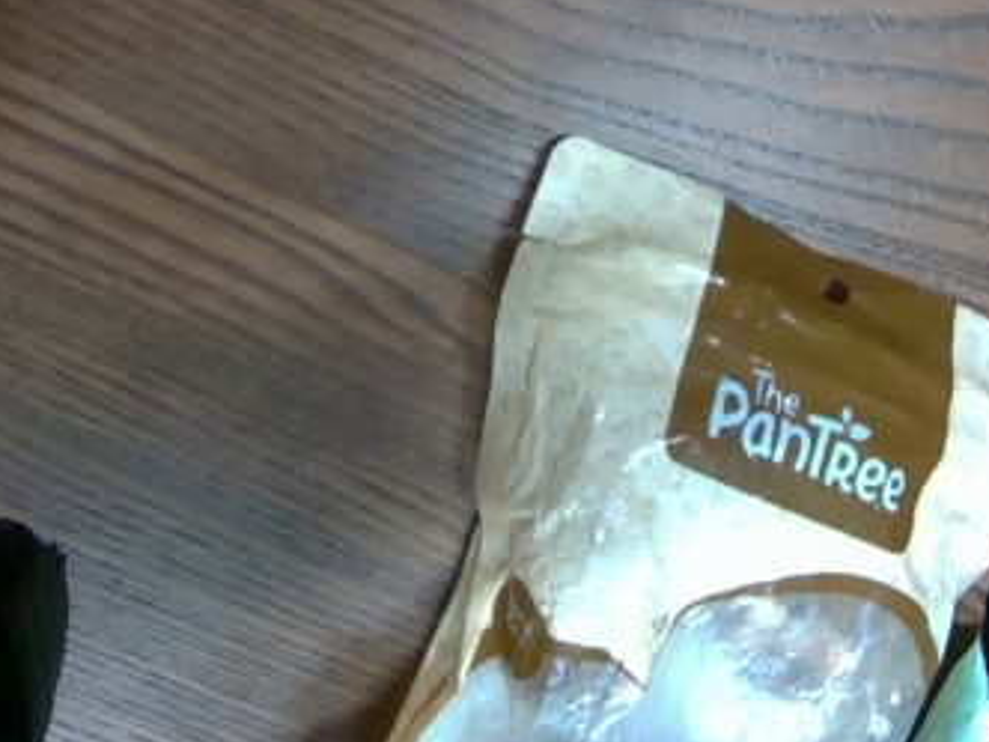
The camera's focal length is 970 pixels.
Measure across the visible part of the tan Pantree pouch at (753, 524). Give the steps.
True size ~ 12.5 cm
Edge pixels: (479, 452), (972, 583)
Size in the image = sqrt((972 - 479)**2 + (583 - 452)**2) = 510 px
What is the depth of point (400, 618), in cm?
24.3
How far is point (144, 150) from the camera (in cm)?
22.7
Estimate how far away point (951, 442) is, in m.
0.227
